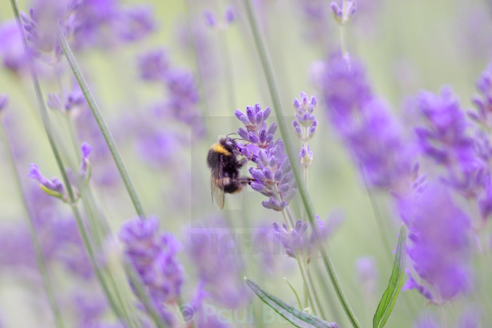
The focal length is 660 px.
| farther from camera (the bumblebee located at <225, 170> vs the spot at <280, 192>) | The bumblebee located at <225, 170> |
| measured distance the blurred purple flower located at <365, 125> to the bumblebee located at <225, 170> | 5.2 cm |
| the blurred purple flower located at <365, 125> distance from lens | 13.2 cm |
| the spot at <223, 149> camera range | 17.4 cm |
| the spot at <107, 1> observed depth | 21.2 cm |
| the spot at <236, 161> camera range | 17.5 cm |
